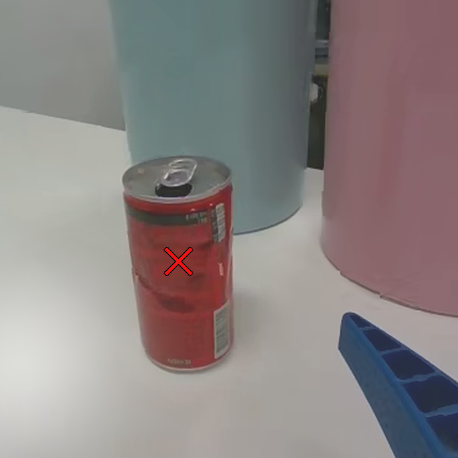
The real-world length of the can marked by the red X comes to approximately 4.4 in.
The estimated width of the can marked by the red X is 1.9 in.
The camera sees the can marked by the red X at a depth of 8.7 in.
